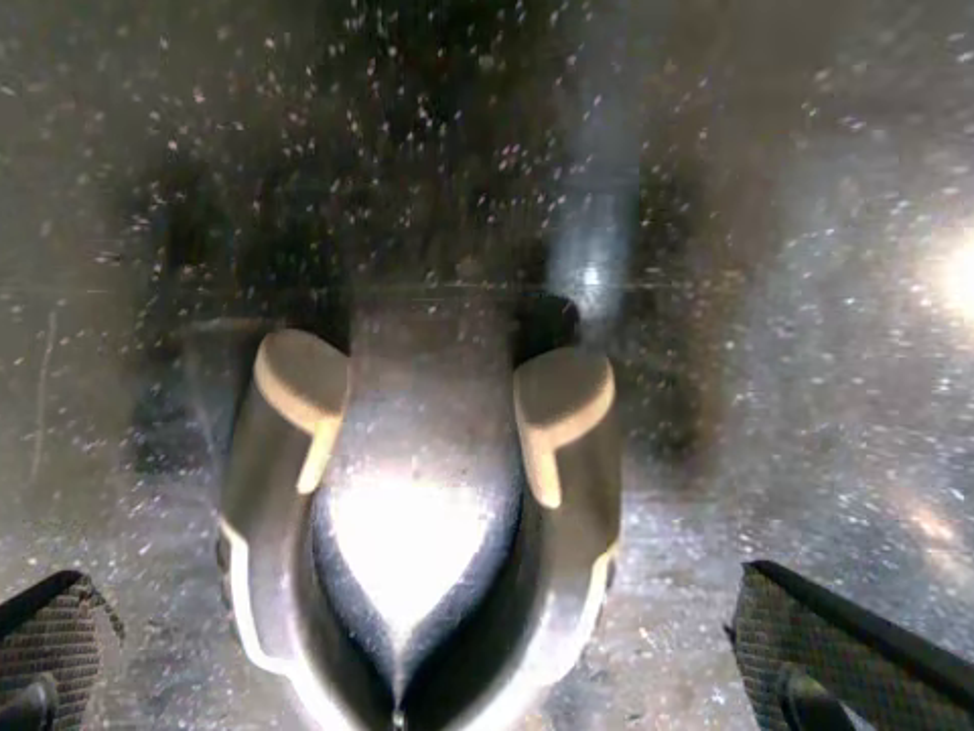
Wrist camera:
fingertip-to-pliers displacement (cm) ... right by 2, down by 1, forward by 0
